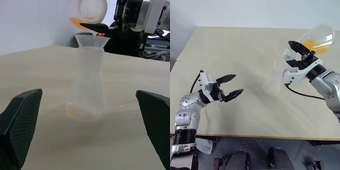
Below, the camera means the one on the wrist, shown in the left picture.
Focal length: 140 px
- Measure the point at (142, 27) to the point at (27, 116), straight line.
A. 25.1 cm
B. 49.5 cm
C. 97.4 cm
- A
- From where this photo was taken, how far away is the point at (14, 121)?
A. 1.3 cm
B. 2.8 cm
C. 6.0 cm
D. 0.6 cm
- C
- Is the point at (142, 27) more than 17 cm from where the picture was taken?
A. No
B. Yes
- B
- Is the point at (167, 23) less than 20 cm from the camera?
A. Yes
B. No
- B
